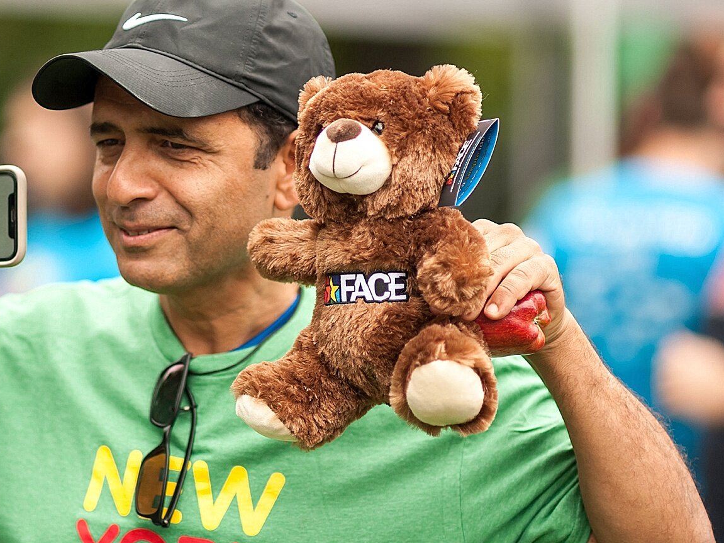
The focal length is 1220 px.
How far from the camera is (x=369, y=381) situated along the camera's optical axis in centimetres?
152

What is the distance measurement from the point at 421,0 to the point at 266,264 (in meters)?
6.56

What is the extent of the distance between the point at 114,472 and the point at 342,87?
0.81 meters

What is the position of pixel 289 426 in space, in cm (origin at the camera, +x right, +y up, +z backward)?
(-9, -19, -151)

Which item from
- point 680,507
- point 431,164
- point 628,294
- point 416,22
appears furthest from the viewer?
point 416,22

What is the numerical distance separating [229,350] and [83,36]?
8990mm

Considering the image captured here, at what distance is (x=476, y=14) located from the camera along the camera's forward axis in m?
7.72

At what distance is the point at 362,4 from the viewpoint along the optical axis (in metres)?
7.78

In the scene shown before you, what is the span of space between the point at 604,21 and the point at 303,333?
3790 mm

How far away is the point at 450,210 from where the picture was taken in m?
1.51

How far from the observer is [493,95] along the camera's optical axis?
35.4 ft

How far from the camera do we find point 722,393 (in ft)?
12.7

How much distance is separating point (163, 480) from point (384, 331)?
612mm

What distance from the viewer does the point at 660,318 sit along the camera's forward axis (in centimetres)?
440

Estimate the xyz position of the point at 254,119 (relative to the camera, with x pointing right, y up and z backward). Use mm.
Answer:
(-176, 249, -1985)

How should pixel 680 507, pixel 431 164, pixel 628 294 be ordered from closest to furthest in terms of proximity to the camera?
1. pixel 431 164
2. pixel 680 507
3. pixel 628 294

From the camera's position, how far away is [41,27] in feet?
35.8

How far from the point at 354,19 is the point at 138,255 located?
626 centimetres

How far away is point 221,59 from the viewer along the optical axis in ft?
6.36

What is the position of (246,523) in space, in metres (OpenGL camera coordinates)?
(-0.18, -0.39, -1.89)

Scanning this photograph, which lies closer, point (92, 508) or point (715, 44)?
point (92, 508)

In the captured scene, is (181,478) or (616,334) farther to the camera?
(616,334)

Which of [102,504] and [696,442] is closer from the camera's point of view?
[102,504]
